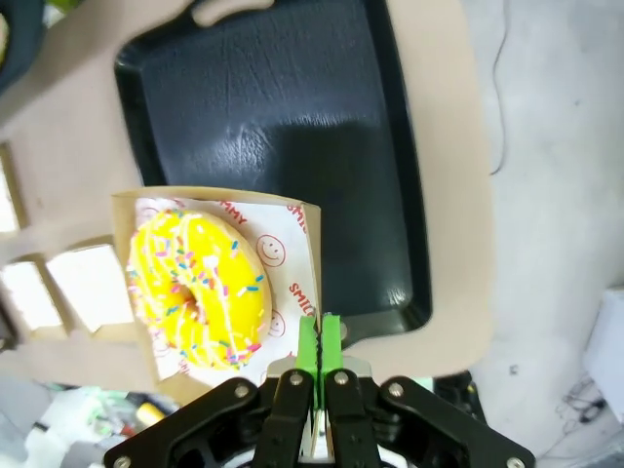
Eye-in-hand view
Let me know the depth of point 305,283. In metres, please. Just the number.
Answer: 0.158
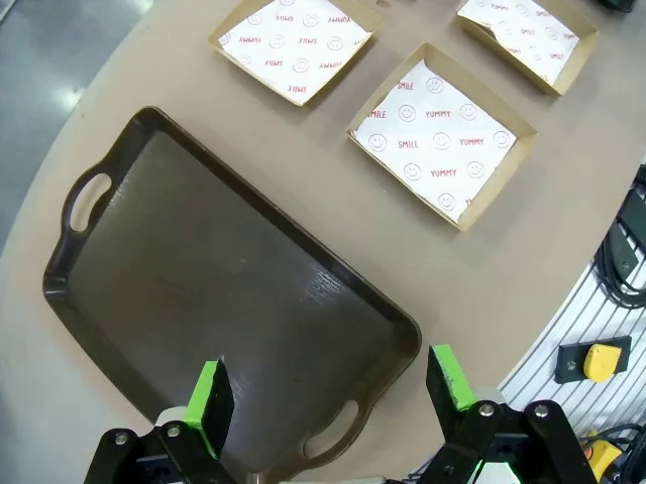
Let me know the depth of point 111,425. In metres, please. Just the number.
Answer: 0.393
